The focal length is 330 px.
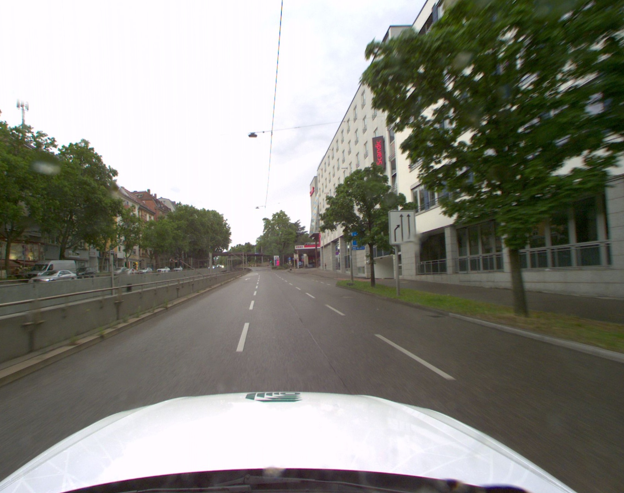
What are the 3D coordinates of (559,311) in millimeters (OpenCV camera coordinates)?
(6533, 1750, 9872)

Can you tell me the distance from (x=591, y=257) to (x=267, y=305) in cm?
1198

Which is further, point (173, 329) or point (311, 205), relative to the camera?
point (311, 205)

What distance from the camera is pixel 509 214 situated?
341 inches

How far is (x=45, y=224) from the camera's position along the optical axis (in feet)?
121

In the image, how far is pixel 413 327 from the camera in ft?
27.1

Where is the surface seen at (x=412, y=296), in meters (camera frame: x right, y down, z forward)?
(4.03, 2.08, 14.30)

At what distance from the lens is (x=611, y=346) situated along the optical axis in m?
6.13

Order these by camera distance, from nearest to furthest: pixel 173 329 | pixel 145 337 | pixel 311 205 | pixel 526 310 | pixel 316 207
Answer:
pixel 145 337
pixel 173 329
pixel 526 310
pixel 316 207
pixel 311 205

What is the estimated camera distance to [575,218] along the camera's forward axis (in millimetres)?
16496

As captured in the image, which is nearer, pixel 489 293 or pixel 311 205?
pixel 489 293

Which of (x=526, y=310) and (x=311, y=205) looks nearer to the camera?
(x=526, y=310)

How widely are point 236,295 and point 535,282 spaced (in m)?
13.6

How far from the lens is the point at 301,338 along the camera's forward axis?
6.79m

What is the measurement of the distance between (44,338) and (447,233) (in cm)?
2185

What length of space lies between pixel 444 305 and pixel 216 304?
27.0 ft

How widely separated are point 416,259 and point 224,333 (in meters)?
22.1

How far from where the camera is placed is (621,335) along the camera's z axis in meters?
6.94

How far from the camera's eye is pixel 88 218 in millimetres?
42841

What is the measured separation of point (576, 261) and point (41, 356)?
19.7m

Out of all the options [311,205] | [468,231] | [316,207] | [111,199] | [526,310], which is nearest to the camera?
[526,310]

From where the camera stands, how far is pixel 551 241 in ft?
58.0

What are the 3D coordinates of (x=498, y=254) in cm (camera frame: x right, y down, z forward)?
(922, 48, 1826)
